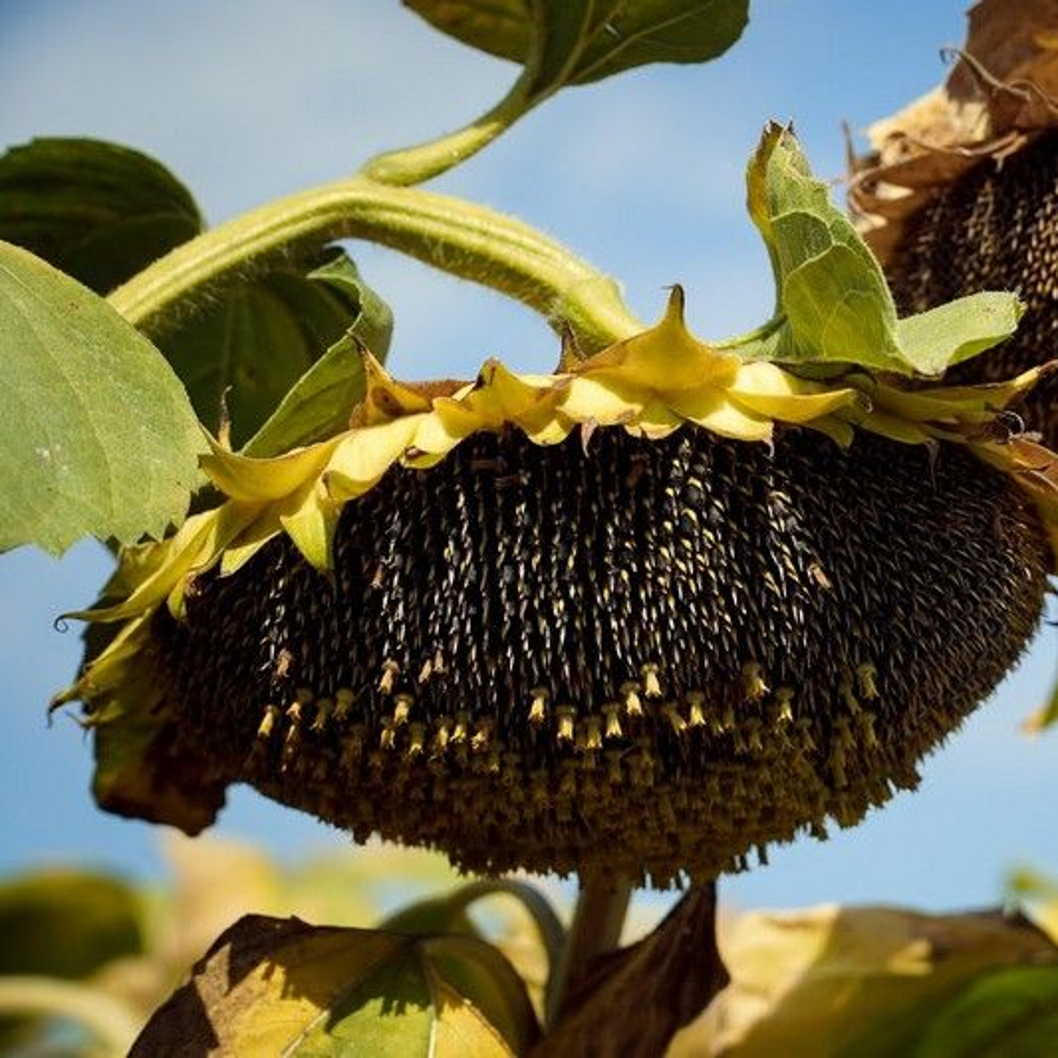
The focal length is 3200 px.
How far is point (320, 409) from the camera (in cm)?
68.0
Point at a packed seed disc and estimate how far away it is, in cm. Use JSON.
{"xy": [614, 650], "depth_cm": 64.7}
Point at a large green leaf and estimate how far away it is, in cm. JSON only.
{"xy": [346, 995], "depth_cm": 71.2}
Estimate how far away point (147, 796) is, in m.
0.764
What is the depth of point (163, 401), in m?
0.676
